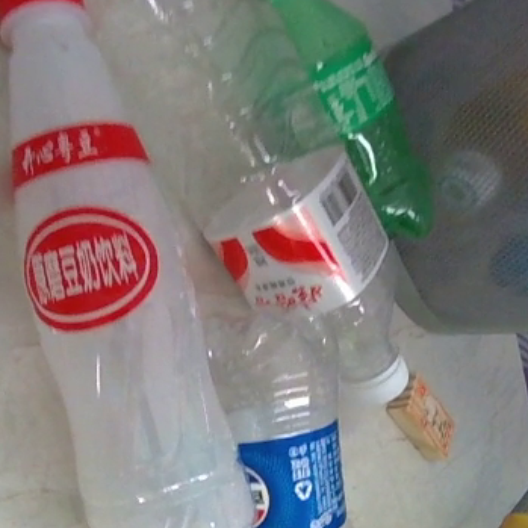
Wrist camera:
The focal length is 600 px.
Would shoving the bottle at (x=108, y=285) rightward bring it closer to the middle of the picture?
yes
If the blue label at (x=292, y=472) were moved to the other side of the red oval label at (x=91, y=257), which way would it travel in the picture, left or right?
left
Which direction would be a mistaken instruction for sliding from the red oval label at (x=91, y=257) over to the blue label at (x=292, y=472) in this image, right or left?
left
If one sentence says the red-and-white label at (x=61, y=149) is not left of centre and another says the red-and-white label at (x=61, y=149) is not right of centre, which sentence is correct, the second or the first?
the second
